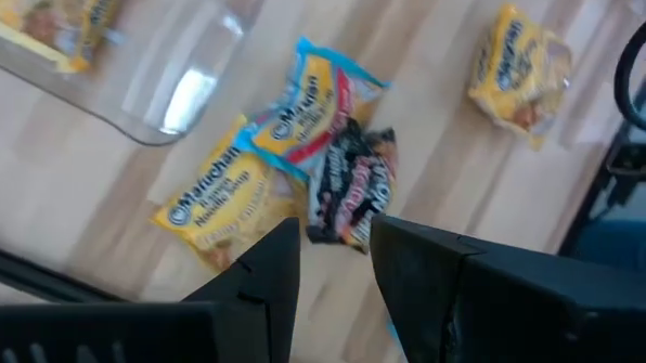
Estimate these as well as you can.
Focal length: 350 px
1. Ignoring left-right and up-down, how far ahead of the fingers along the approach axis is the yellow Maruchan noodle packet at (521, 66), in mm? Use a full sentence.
The approach-axis offset between the TCP and the yellow Maruchan noodle packet at (521, 66) is 316 millimetres.
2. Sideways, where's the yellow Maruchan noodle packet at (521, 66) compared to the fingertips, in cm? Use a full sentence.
Taken left-right from the claw, the yellow Maruchan noodle packet at (521, 66) is located 23.8 centimetres to the right.
